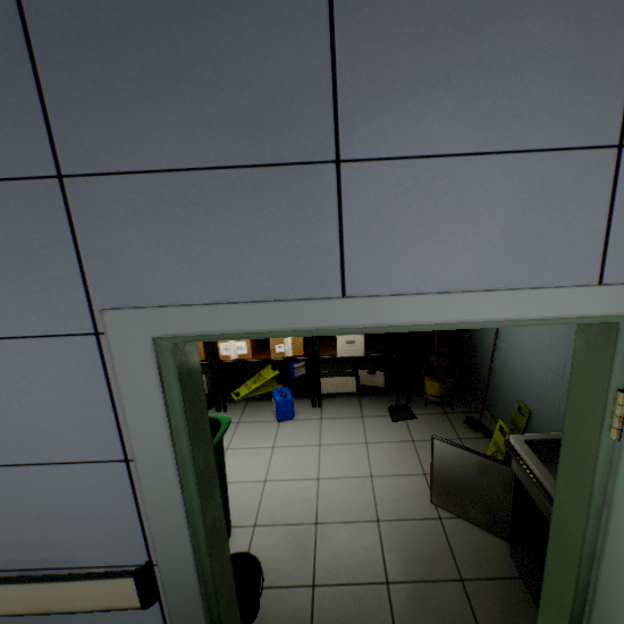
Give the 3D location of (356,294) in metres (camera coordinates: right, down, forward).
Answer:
(0.15, -0.06, 1.15)

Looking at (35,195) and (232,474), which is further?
(232,474)

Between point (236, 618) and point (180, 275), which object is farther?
point (236, 618)

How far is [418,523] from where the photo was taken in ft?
9.47

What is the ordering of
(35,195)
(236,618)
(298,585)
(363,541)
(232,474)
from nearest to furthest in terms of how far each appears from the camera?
(35,195) → (236,618) → (298,585) → (363,541) → (232,474)

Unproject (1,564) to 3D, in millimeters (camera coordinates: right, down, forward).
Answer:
(-1233, 1005, 1540)

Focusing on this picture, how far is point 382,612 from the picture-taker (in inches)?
90.4

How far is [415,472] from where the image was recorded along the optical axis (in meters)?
3.42

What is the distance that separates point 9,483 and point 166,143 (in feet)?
4.50

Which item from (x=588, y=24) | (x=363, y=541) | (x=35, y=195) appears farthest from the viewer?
(x=363, y=541)

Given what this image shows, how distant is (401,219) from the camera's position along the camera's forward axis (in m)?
1.08

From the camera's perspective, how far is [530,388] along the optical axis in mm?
3168

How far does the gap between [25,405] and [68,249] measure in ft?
1.96

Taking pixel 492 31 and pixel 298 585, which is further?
pixel 298 585

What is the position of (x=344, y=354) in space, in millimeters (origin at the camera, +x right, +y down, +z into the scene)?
(401, 510, 4382)

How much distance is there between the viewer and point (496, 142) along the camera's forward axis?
1.00 m

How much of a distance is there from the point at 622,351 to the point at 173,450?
5.17 ft

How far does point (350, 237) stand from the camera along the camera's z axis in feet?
3.62

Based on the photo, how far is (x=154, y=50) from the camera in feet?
3.25

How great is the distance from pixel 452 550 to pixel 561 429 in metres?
1.24

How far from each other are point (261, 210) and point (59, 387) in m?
0.93

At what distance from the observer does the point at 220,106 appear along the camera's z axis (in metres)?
1.02

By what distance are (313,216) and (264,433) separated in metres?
3.58
